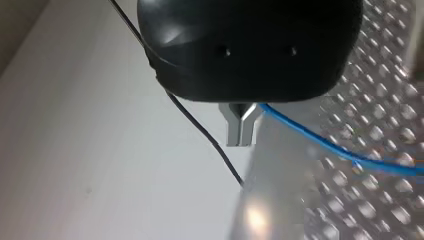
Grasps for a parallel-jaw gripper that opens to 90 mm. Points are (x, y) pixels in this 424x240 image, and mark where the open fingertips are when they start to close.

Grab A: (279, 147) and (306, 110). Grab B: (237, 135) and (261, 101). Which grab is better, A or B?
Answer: A

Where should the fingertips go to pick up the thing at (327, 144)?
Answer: [[297, 150], [319, 122]]

